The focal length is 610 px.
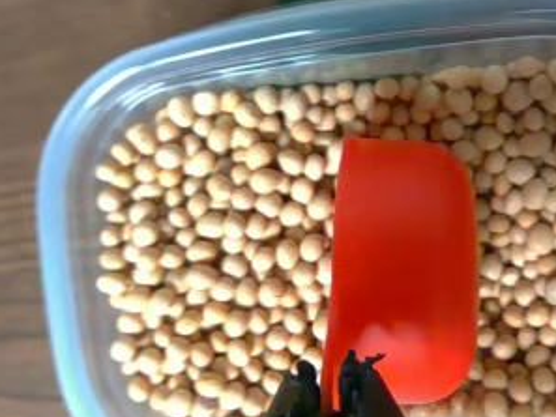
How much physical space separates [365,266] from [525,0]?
2.54 inches

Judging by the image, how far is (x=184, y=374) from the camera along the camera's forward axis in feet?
0.543

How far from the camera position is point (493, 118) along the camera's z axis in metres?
0.155

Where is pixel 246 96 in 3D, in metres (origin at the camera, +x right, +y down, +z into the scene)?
(-0.008, -0.030, 0.161)

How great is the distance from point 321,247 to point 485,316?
0.050 meters

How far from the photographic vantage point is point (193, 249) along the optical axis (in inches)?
6.34

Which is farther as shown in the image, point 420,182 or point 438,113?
point 438,113

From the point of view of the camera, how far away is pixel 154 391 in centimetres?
16.5

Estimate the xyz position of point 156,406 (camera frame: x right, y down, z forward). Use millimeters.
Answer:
(-32, 53, 164)

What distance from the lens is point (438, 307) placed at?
0.121 meters

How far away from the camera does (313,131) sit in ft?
0.527

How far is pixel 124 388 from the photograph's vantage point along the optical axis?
0.163m

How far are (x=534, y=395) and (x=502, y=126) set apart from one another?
6.9 centimetres

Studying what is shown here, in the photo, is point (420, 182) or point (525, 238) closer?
point (420, 182)

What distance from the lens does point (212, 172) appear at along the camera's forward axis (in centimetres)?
16.3

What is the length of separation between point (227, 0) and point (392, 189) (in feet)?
0.383

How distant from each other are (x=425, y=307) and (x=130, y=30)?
15.8 cm

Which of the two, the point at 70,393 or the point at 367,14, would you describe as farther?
the point at 70,393

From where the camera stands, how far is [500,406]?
152 mm

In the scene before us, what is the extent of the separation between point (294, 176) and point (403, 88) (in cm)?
3.6

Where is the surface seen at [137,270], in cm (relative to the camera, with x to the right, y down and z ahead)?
(-3.6, 1.6, 16.1)
